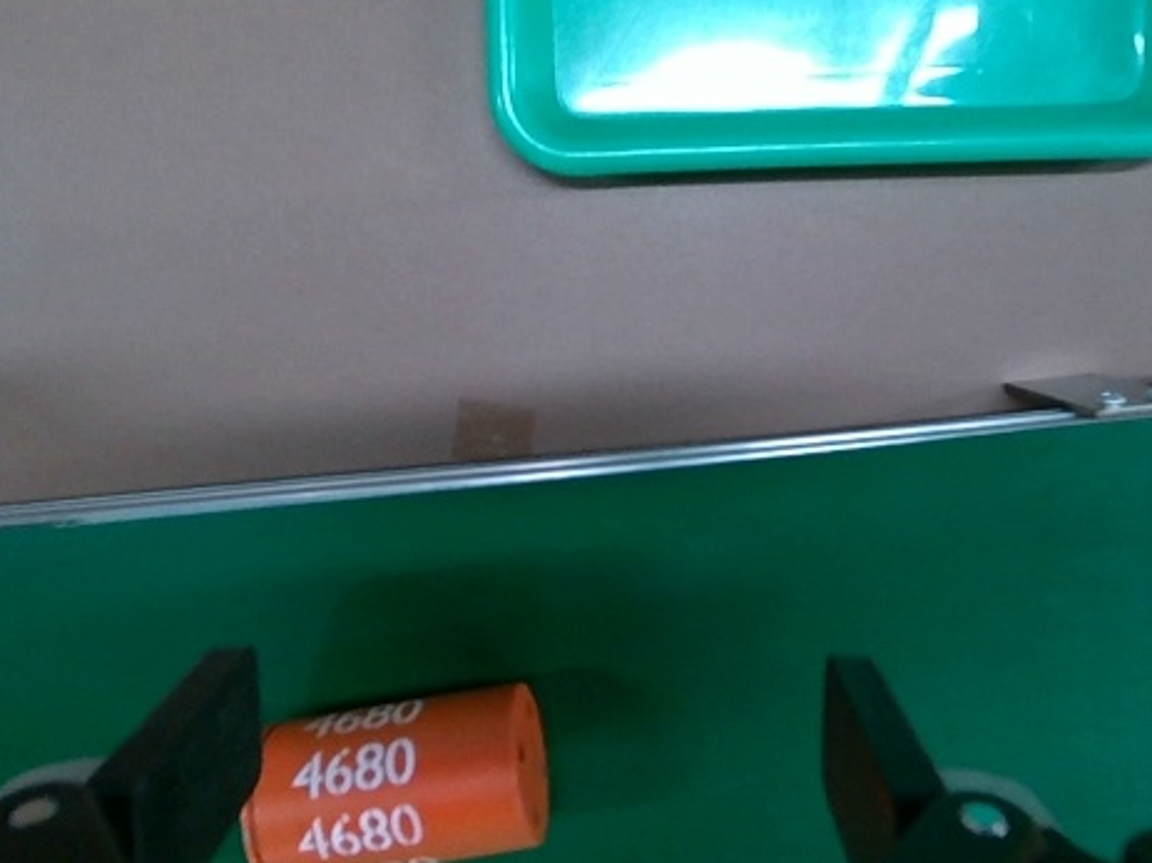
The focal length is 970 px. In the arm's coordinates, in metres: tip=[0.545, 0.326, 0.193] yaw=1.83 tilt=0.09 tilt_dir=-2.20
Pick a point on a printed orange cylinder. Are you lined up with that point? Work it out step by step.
Printed orange cylinder: pixel (389, 787)
Where the gripper would land: (596, 506)
Error right in the image ≈ -0.052 m
Error up in the image ≈ -0.062 m
Image right, in the arm's axes = (cos(yaw), sin(yaw)) = (cos(1.83), sin(1.83)) = (-0.256, 0.967)
Image up, in the arm's axes = (-sin(yaw), cos(yaw)) = (-0.967, -0.256)
Move = error right × image right + error up × image up = -0.052 × (-0.256, 0.967) + (-0.062) × (-0.967, -0.256) = (0.073, -0.034) m
Target = tip + move = (0.545, 0.326) + (0.073, -0.034) = (0.618, 0.292) m
Length of the move = √(0.073² + (-0.034)²) = 0.081 m
Lined up (within 0.02 m)? 0.081 ≥ 0.02, so no
